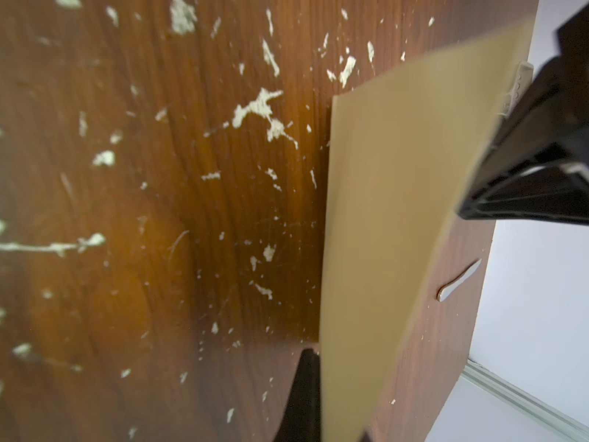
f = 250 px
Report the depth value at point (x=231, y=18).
0.103 m

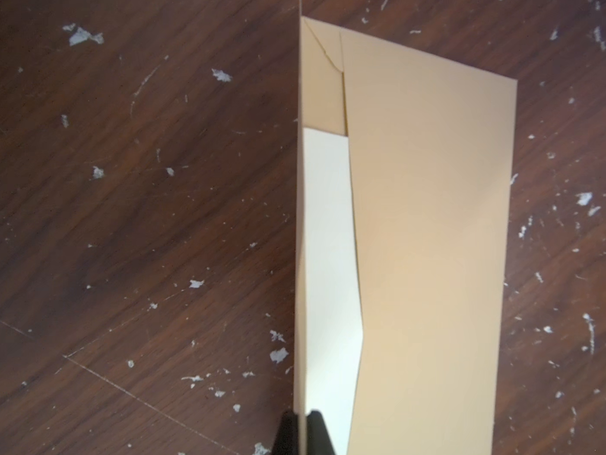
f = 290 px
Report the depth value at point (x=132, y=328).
0.149 m

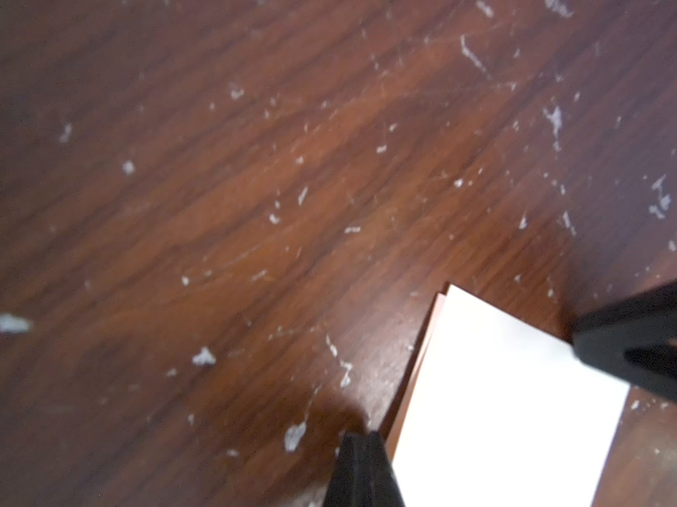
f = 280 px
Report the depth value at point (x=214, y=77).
0.082 m

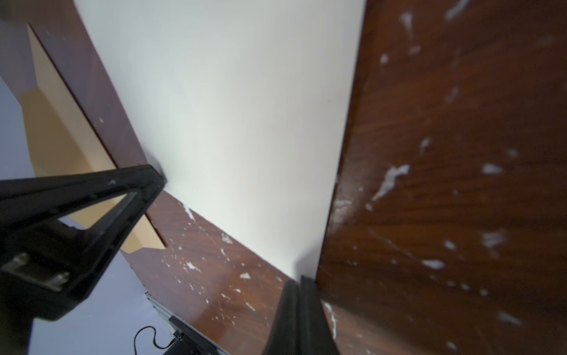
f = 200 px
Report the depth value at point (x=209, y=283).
0.182 m

